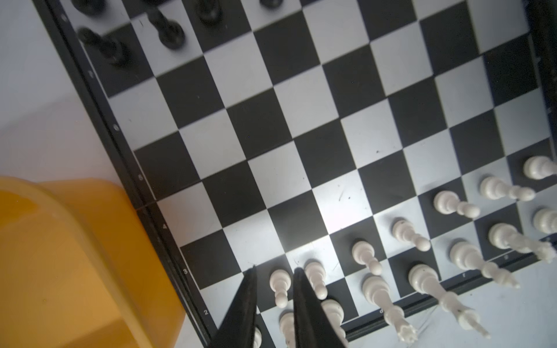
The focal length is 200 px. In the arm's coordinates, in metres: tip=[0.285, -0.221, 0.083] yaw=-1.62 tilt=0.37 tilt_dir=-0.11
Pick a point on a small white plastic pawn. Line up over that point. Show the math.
Small white plastic pawn: pixel (362, 249)
Going straight down, the gripper lands at: (272, 235)
Error right in the picture ~ 0.067 m
Error up in the picture ~ -0.009 m
Picture right, in the arm's axes = (cos(yaw), sin(yaw)) = (cos(-1.62), sin(-1.62)) = (-0.049, -0.999)
Picture up, in the arm's axes = (-sin(yaw), cos(yaw)) = (0.999, -0.049)
Move = error right * picture right + error up * picture up = 0.067 * (-0.049, -0.999) + (-0.009) * (0.999, -0.049) = (-0.012, -0.066) m
Goal = tip + move = (0.285, -0.221) + (-0.012, -0.066) = (0.273, -0.287) m
Length of the move = sqrt((-0.012)**2 + (-0.066)**2) = 0.067 m
Already lined up (within 0.02 m)? 0.067 >= 0.02, so no
